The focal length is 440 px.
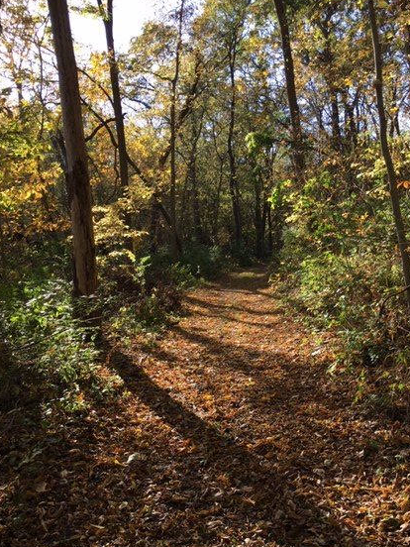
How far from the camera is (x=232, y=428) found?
190 inches

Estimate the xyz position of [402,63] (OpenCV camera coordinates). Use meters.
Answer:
(4.59, -4.86, 10.06)

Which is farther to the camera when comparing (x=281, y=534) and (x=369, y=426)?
(x=369, y=426)

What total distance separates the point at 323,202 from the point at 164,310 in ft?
14.9

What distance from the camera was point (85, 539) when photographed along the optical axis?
3.24 metres

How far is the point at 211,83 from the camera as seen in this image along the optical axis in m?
21.0

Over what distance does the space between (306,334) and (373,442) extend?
359 centimetres

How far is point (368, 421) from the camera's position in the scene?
14.8ft

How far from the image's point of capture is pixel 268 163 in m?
26.4

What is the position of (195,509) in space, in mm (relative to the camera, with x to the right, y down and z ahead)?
(-74, 1897, 3535)

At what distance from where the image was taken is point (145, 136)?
21903mm

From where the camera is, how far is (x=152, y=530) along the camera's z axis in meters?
3.33

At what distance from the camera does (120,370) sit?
6552 millimetres

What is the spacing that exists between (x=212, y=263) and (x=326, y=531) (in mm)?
18035

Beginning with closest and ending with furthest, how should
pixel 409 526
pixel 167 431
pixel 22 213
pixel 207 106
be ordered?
pixel 409 526, pixel 167 431, pixel 22 213, pixel 207 106

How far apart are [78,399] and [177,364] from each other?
7.54 feet

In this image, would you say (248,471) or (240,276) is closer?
(248,471)

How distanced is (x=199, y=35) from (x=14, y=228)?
10626mm

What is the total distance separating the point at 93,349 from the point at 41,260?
6.71m

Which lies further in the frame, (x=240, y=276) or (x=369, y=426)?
(x=240, y=276)

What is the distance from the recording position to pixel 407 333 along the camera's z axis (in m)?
5.26

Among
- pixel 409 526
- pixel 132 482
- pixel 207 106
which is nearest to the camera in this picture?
pixel 409 526

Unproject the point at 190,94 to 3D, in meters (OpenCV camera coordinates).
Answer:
(-0.63, -7.93, 19.49)
